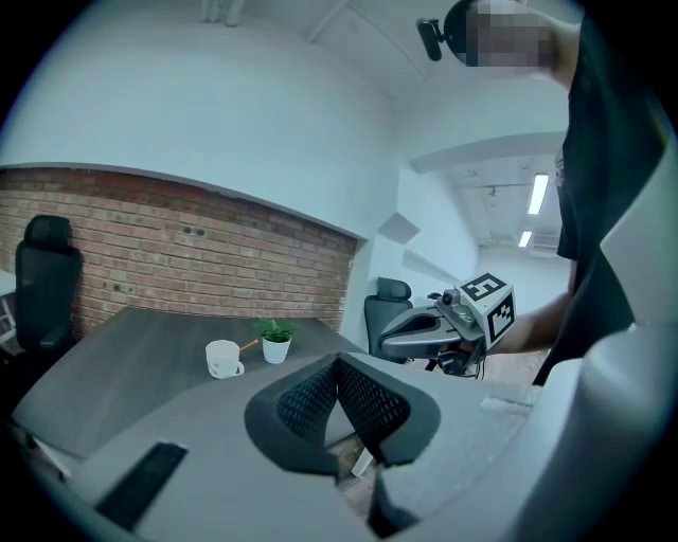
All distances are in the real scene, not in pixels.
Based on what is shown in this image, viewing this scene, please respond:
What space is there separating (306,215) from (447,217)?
2.38 m

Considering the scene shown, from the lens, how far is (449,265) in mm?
2370

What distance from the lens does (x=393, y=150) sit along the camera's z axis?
1087 millimetres

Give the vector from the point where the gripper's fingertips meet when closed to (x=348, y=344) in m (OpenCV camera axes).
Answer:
(0.038, 0.339, 0.690)

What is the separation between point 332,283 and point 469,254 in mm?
3954

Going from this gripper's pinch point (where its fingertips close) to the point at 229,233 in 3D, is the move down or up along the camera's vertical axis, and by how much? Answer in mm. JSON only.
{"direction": "up", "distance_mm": 252}

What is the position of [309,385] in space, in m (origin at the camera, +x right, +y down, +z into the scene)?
(-0.015, 0.059, 0.071)

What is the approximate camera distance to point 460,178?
207.9cm

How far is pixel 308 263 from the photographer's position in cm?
105.3

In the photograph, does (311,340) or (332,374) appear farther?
(311,340)

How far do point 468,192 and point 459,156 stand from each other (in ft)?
7.28

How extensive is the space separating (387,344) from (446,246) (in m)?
2.62

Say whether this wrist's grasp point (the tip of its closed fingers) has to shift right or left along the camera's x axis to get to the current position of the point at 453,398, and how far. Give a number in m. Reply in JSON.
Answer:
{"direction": "right", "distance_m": 0.037}

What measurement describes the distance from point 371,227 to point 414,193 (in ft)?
1.56

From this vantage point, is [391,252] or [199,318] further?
[391,252]

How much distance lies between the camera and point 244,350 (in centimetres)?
53.3

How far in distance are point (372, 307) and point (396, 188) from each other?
84.9 cm

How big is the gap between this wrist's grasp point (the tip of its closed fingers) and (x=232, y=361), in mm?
446

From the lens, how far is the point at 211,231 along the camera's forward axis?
0.68 meters

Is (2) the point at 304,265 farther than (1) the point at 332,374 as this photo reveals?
Yes

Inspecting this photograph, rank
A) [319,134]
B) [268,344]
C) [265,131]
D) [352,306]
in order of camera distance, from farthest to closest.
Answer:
[352,306], [319,134], [265,131], [268,344]

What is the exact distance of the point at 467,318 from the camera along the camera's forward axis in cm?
17.4

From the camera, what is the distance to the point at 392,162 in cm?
107.8

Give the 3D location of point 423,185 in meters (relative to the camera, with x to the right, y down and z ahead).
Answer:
(1.011, -1.026, 1.666)

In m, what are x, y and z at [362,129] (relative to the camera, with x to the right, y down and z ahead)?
(0.187, -1.124, 1.021)

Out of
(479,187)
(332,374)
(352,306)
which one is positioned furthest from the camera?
(479,187)

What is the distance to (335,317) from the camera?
48.59 inches
